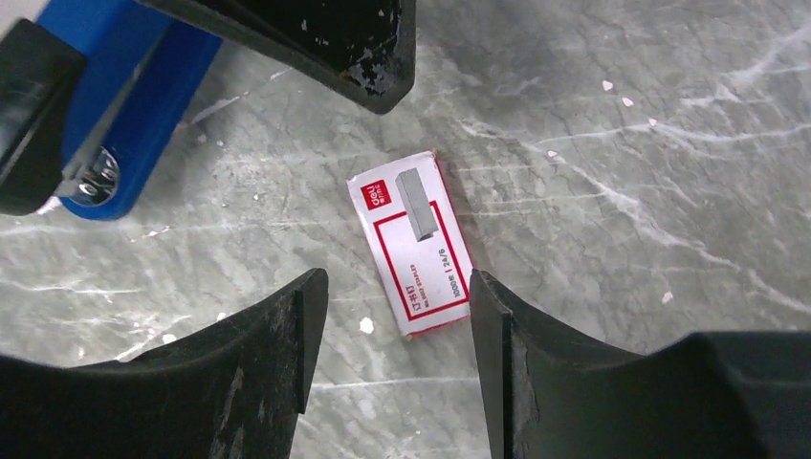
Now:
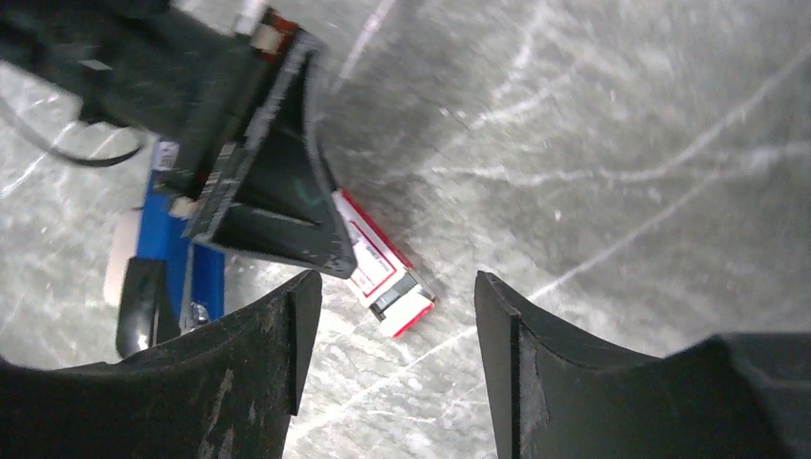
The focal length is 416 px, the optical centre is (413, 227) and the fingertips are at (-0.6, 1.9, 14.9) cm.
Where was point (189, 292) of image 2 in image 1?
[106, 129]
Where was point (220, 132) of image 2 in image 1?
out of view
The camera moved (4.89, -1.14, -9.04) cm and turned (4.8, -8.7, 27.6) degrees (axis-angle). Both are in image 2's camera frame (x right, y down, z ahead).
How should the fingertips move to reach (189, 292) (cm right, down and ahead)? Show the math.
Same point in image 1: (106, 129)
Lens distortion: small
Corrected for the turn = (106, 129) rotated by (-4.8, 8.7, -27.6) degrees = (192, 295)
Shift in x = 192 − 189 = 3 px, too small to triangulate
Depth ≈ 27.7 cm
Right of the camera = (x − centre x) × depth ÷ focal length = (189 − 413) × 27.7 ÷ 416 = -14.9 cm
Down from the camera = (y − centre y) × depth ÷ focal length = (292 − 227) × 27.7 ÷ 416 = 4.3 cm
From the fingertips = (right, down, depth) − fingertips = (-14.9, 4.3, 27.7) − (-0.6, 1.9, 14.9) = (-14.3, 2.4, 12.8) cm
Between the fingers? no
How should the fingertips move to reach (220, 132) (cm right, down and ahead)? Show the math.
Same point in image 1: out of view, so can't triangulate
Depth ≈ 16.5 cm
Right of the camera = (x − centre x) × depth ÷ focal length = (220 − 413) × 16.5 ÷ 416 = -7.7 cm
Down from the camera = (y − centre y) × depth ÷ focal length = (132 − 227) × 16.5 ÷ 416 = -3.8 cm
From the fingertips = (right, down, depth) − fingertips = (-7.7, -3.8, 16.5) − (-0.6, 1.9, 14.9) = (-7.1, -5.7, 1.6) cm
Between the fingers? no
